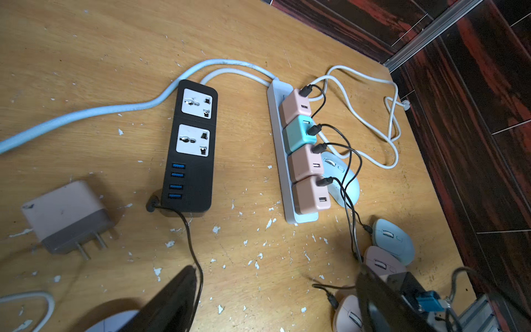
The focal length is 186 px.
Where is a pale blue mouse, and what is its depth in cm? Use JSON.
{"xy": [394, 238], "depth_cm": 33.8}
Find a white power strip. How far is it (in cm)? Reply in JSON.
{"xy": [280, 148], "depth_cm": 28.8}
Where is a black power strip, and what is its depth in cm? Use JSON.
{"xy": [192, 144], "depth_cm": 21.5}
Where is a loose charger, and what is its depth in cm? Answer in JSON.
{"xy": [66, 215], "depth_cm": 15.4}
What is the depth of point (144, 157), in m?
0.214
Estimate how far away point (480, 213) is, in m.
0.499
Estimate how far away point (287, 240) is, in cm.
26.8
